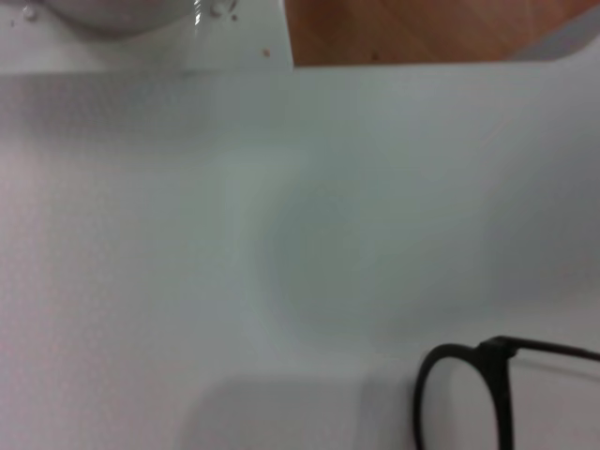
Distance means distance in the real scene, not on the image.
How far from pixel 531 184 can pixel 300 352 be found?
0.126 meters

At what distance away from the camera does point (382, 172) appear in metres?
0.228

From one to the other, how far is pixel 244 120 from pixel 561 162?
5.69 inches

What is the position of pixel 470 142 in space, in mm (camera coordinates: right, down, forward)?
(69, -36, 241)

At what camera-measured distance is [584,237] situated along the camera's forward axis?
26.1cm

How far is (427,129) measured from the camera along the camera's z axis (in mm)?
234

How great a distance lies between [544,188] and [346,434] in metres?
0.136

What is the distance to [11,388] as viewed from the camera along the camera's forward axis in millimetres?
188

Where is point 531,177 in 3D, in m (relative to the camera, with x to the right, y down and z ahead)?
(0.099, -0.022, 0.251)

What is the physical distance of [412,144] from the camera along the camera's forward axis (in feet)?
0.762

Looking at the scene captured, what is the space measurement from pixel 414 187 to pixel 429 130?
25 mm

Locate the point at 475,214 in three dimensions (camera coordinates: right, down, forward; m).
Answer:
(0.072, -0.005, 0.242)

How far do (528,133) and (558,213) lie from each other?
39 millimetres

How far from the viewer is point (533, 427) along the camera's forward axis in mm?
251

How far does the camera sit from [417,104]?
23.3 centimetres

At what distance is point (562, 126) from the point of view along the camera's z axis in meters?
0.256

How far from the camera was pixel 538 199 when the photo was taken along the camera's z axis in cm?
25.2

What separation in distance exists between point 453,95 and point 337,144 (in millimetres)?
56
